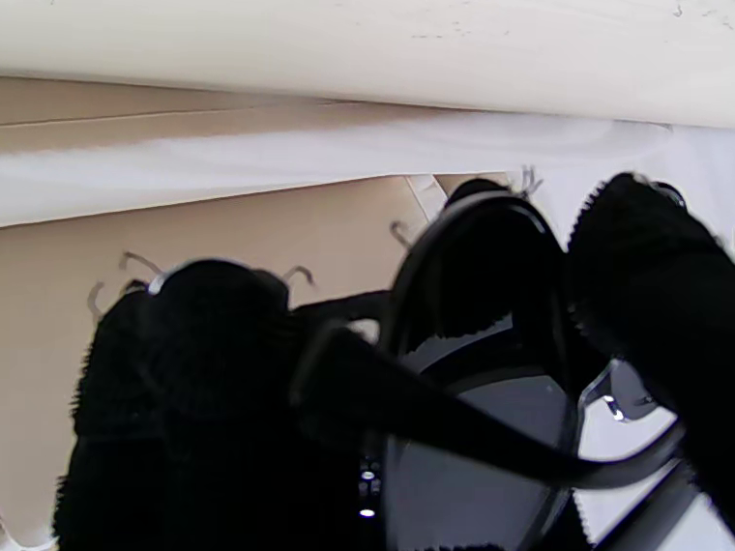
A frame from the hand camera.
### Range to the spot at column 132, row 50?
33.3 centimetres

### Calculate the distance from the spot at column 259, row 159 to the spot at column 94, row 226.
12.7 centimetres

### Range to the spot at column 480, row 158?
53.8 centimetres

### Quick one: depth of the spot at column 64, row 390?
36.8 centimetres

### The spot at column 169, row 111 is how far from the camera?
41.6 centimetres

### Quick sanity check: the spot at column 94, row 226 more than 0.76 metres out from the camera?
no

